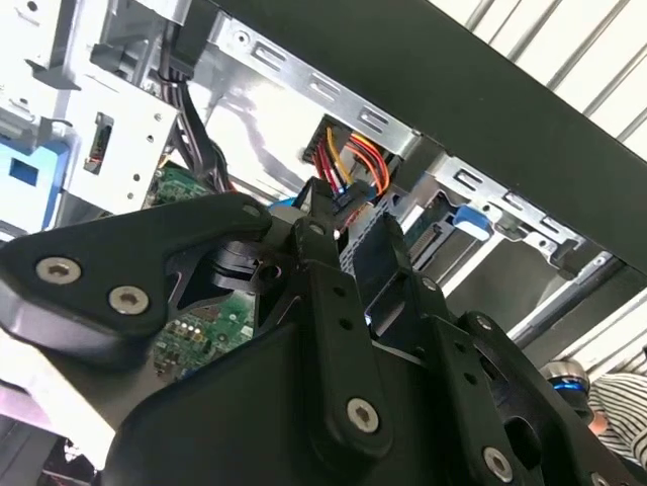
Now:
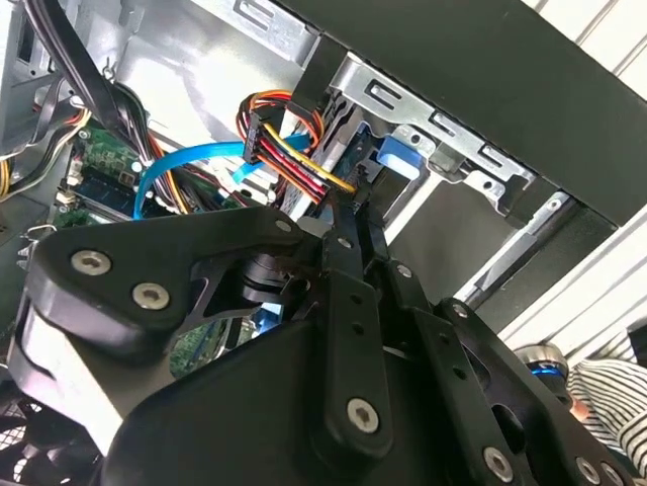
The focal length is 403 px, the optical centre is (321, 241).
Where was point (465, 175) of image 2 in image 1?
[524, 234]
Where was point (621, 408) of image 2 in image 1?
[634, 418]
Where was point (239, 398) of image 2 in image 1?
on the gripper
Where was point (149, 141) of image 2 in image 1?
[228, 185]
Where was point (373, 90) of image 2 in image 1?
[460, 176]
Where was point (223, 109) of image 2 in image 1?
[283, 150]
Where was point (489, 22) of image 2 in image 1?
[559, 132]
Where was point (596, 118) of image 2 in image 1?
[639, 200]
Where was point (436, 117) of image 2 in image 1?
[508, 196]
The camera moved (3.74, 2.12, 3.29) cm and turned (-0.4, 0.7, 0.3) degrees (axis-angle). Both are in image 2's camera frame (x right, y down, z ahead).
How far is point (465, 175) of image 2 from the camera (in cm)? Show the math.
Same point in image 1: (524, 234)
Lens distortion: small
With the camera's turn undone = (524, 234) rotated by (0.4, -0.7, -0.3) degrees = (518, 230)
Shift in y = 230 - 175 = 55 px
Pixels from centre = 230 - 241 = -11 px
Depth = (focal length * move down - pixels from centre * move ahead) / shift = (403 * 2.12 - (-11) * 3.29) / 55 = (854.36 - (-36.19)) / 55 = 890.55 / 55 = 16.2 cm
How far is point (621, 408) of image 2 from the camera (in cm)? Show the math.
Same point in image 1: (634, 418)
Lens distortion: small
With the camera's turn undone = (634, 418) rotated by (0.4, -0.7, -0.3) degrees = (626, 411)
Shift in x = 626 - 621 = 5 px, too small to triangulate
Estimated depth ≈ 68.5 cm
